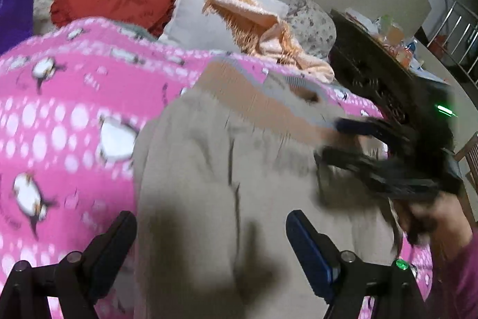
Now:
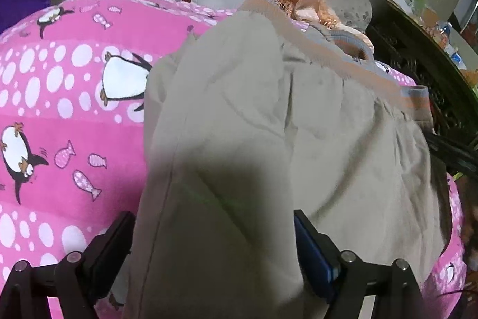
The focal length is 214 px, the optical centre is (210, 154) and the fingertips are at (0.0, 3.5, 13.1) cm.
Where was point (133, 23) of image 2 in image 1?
[119, 85]
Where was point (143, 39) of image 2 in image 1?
[128, 102]
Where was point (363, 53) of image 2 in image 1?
[317, 96]
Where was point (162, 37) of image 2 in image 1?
[143, 99]
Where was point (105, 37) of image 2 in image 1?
[97, 100]
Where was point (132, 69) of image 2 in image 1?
[122, 134]
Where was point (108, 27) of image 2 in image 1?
[98, 89]
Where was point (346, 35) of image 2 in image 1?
[303, 77]
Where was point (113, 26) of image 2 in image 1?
[103, 88]
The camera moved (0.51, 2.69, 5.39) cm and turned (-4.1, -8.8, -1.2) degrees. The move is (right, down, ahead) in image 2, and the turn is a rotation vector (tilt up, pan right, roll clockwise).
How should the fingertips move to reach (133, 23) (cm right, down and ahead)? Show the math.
In image 1: (119, 85)
Lens distortion: too large to triangulate
Estimated depth ≈ 15.2 cm
Right of the camera ≈ -6.7 cm
Down from the camera ≈ -11.5 cm
From the fingertips = (right, down, depth) − fingertips = (-6.7, -11.5, 15.2) − (0.0, 3.5, 13.1) = (-6.7, -15.0, 2.1) cm
Would the fingertips close on that exact spot? no
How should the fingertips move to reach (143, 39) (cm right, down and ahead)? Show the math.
In image 1: (128, 102)
Lens distortion: too large to triangulate
Estimated depth ≈ 15.1 cm
Right of the camera ≈ -5.5 cm
Down from the camera ≈ -9.5 cm
From the fingertips = (right, down, depth) − fingertips = (-5.5, -9.5, 15.1) − (0.0, 3.5, 13.1) = (-5.5, -13.0, 2.0) cm
Would the fingertips close on that exact spot? no
